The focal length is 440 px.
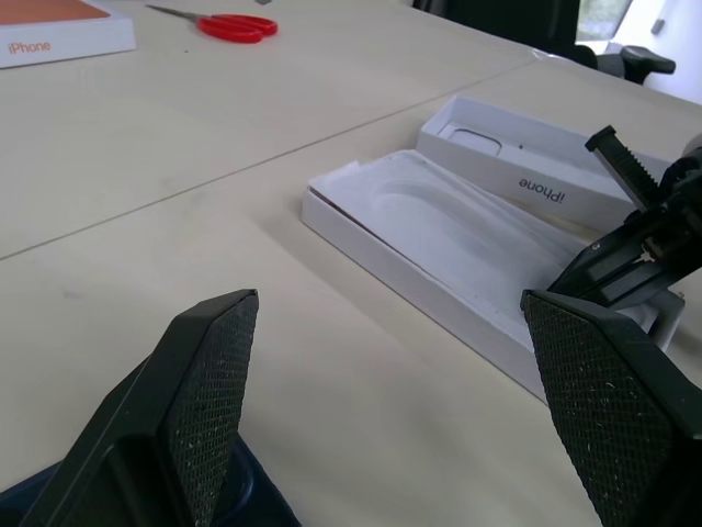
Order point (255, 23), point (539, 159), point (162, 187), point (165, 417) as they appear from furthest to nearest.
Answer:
1. point (255, 23)
2. point (539, 159)
3. point (162, 187)
4. point (165, 417)

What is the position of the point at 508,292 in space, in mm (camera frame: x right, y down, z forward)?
(80, 14, 222)

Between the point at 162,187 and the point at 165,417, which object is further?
the point at 162,187

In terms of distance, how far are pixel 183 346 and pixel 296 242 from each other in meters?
0.172

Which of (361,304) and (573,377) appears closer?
(573,377)

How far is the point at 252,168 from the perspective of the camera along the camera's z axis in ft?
0.943

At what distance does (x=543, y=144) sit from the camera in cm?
36.7

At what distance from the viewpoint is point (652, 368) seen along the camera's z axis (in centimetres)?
6.4

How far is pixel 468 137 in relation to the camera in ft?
1.233

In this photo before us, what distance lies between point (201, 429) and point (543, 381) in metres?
0.070

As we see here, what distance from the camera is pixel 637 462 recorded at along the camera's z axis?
0.205 ft

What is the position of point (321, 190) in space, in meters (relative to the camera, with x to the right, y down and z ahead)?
(-0.016, -0.041, 0.235)

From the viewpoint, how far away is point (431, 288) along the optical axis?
0.659ft

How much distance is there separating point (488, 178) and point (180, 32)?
392mm

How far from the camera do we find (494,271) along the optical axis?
0.235 meters

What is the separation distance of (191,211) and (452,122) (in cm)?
24.9

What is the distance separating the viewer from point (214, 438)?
7.3cm

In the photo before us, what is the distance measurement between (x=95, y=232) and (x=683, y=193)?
0.272 metres

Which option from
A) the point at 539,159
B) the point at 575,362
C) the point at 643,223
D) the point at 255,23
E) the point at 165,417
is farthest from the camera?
the point at 255,23

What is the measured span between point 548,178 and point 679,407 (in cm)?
27.1

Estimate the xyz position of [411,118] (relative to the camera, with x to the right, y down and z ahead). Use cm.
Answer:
(5.4, -13.5, 39.3)

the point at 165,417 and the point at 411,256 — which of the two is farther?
the point at 411,256

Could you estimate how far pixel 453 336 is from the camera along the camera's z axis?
0.667 ft
